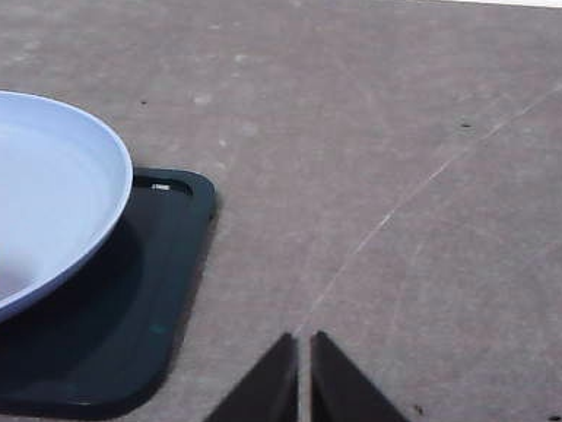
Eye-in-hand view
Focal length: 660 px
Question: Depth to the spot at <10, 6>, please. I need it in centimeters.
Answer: roughly 59.9 centimeters

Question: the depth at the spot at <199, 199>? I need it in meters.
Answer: roughly 0.353 meters

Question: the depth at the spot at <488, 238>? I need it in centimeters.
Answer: roughly 34.5 centimeters

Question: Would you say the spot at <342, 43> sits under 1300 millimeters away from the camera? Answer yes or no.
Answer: yes

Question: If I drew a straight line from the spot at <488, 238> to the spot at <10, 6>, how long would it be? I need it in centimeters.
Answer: roughly 47.8 centimeters

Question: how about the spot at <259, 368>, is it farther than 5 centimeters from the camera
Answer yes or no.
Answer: yes

